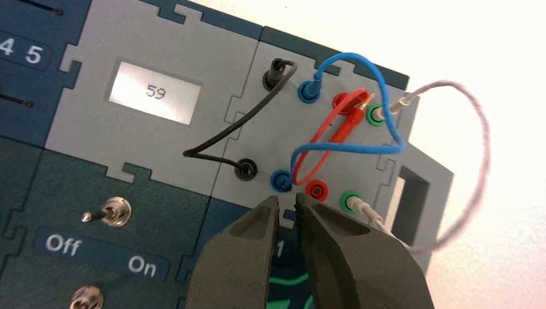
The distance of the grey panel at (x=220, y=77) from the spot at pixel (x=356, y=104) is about 8.3 cm.
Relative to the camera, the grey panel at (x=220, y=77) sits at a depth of 17.0 cm.
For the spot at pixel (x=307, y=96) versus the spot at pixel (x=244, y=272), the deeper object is the spot at pixel (x=307, y=96).
